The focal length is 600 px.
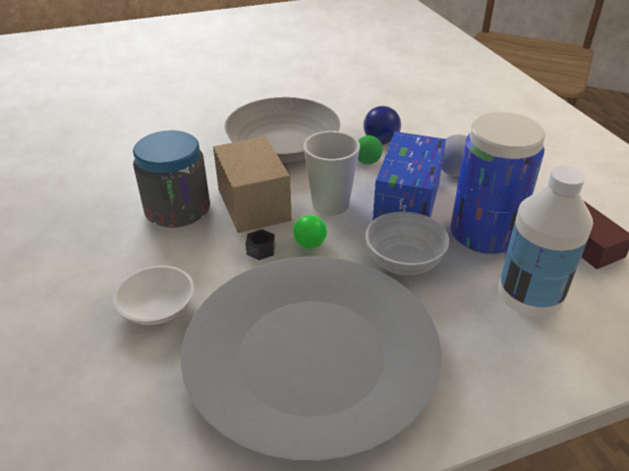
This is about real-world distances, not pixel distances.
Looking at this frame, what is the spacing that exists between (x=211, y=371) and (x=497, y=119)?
39.7cm

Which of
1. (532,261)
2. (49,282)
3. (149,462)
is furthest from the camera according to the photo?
(49,282)

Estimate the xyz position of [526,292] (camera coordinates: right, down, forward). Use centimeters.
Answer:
(21.5, 5.8, 60.6)

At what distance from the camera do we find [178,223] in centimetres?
72.8

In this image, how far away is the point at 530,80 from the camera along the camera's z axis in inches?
41.45

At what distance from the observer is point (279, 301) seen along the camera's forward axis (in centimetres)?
63.3

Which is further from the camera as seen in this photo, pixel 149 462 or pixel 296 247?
pixel 296 247

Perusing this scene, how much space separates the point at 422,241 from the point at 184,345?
0.30m

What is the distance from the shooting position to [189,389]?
0.53 metres

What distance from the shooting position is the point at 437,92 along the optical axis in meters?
1.02

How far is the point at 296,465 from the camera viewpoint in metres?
0.50

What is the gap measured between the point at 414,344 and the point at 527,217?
16.3 cm

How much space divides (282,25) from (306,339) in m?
0.86

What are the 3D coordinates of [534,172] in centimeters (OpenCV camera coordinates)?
(23.1, -6.7, 62.9)

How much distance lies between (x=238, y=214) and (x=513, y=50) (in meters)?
1.84

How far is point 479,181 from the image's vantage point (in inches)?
25.22

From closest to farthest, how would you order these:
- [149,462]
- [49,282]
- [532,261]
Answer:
1. [149,462]
2. [532,261]
3. [49,282]

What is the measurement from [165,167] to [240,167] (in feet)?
0.29

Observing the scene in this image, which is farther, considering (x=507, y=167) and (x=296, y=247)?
(x=296, y=247)

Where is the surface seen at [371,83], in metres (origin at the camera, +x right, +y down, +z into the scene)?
(0.098, -0.264, 1.045)

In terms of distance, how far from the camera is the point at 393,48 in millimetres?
1164

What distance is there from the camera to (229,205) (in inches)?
29.09
